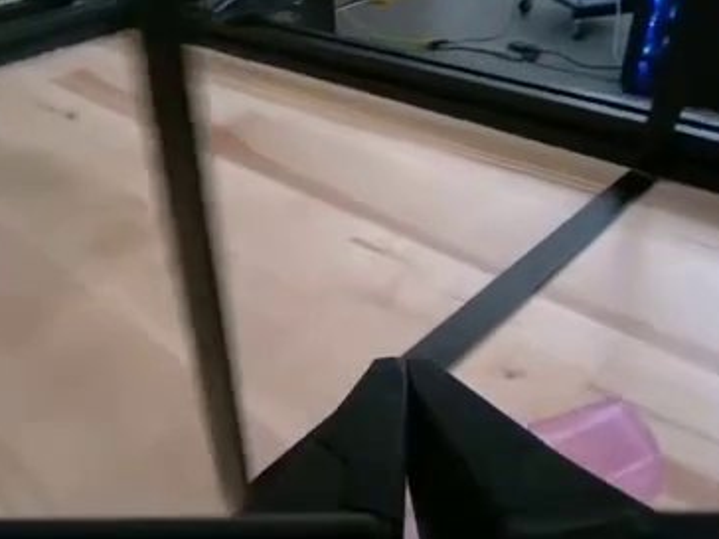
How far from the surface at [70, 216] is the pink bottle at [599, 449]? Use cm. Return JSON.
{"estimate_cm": 20.3}

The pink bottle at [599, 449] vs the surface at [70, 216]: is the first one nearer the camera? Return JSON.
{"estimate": true}

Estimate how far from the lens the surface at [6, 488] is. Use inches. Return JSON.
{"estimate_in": 5.7}

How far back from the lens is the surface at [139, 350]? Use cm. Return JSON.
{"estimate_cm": 18.3}

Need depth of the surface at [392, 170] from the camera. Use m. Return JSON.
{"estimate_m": 0.266}

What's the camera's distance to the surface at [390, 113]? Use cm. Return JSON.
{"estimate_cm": 31.5}

